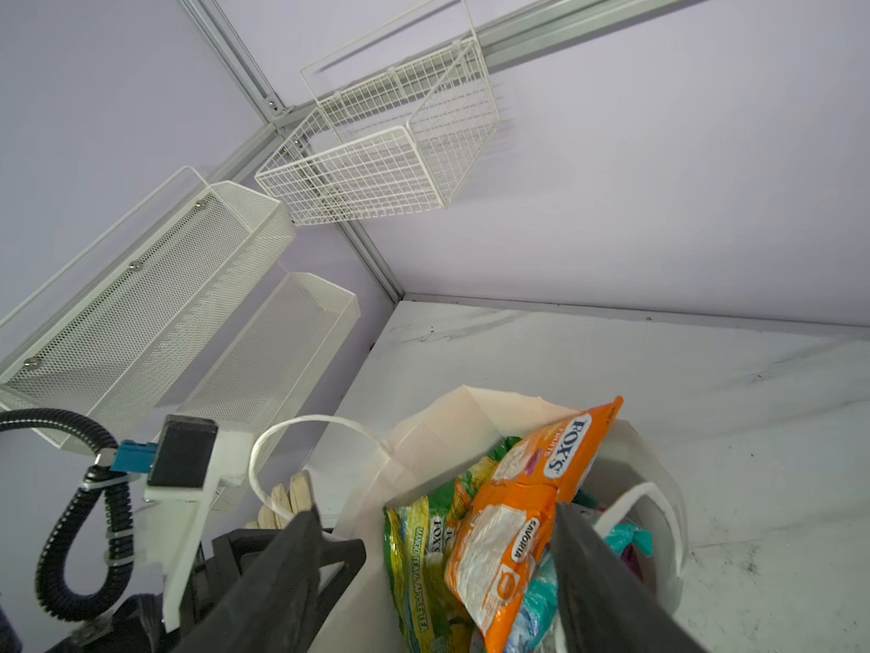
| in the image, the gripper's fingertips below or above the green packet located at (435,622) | Above |
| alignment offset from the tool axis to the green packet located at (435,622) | Right 0.2 cm, down 22.5 cm |
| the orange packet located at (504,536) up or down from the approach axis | Down |
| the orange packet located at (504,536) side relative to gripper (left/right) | Right |
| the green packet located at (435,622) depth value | 27.4 cm |
